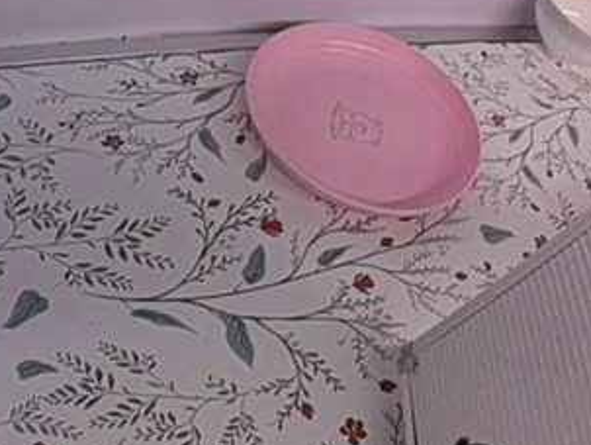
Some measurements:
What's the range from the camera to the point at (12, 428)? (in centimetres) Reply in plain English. Looks like 33.3 centimetres.
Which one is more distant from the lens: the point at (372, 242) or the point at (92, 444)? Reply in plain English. The point at (372, 242).
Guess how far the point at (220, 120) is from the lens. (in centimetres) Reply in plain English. It's about 50.1 centimetres away.
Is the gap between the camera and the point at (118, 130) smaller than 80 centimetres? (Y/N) Y
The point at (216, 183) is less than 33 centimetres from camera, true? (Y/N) N
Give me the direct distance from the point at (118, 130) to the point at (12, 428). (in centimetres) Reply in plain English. Roughly 22.8 centimetres in a straight line.
